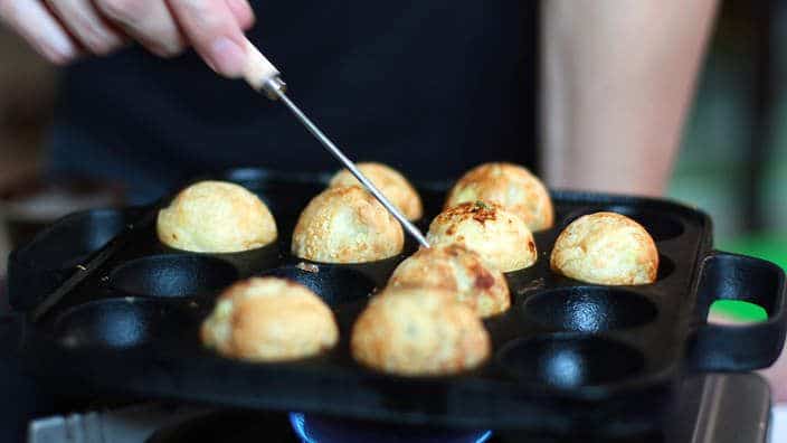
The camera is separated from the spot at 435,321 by 446 millimeters.
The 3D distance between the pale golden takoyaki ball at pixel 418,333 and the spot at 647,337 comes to 73 millimeters.
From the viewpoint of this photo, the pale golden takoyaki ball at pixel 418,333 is 442 millimeters away.
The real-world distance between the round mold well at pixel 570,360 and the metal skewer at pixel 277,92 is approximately 141 millimeters.
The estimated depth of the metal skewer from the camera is 529 millimeters.
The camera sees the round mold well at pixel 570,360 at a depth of 479 millimeters.
